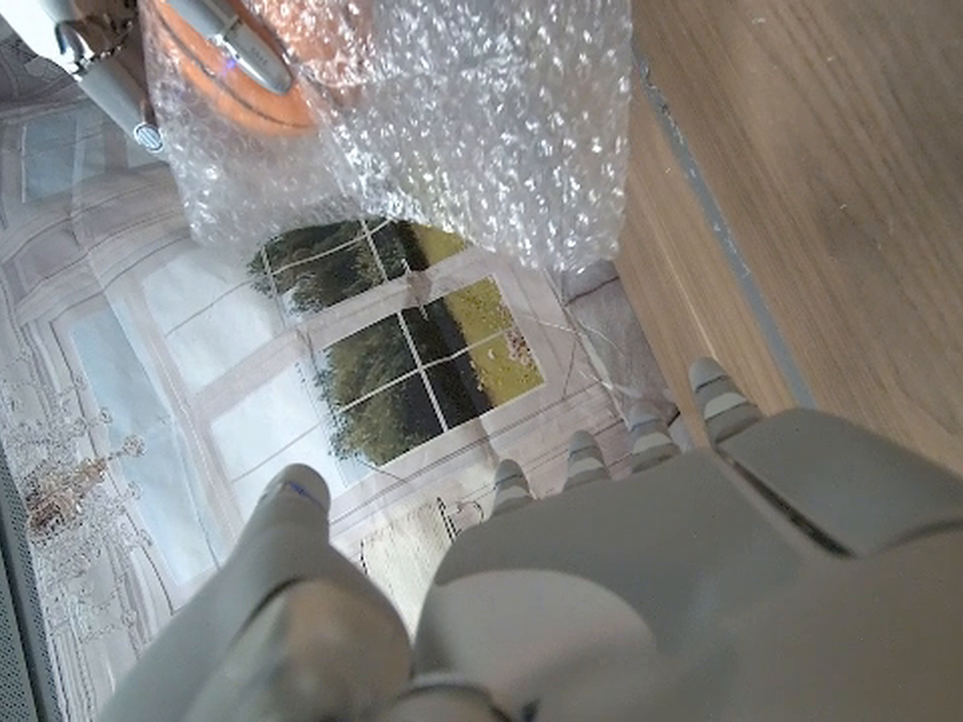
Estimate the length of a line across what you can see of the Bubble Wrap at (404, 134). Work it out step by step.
Actual size ≈ 24.9 cm
Edge pixels: (165, 134), (624, 134)
Size in the image = 624 - 165 = 459 px
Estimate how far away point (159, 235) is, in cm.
58.1
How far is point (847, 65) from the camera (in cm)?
16.0
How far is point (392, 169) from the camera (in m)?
0.24
